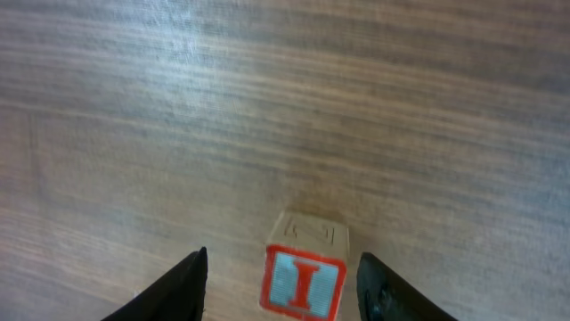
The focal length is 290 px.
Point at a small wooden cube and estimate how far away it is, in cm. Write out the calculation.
Pixel: (307, 243)
Opposite edges: (266, 258), (345, 276)
Span in the image = sqrt((345 - 266)^2 + (276 - 258)^2) = 81 px
Physical span ≈ 2.9 cm
Depth = focal length * physical span / span in the image = 290 * 2.9 / 81 = 10.4 cm
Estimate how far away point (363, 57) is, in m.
0.11
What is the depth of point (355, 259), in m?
0.13
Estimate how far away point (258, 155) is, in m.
0.13
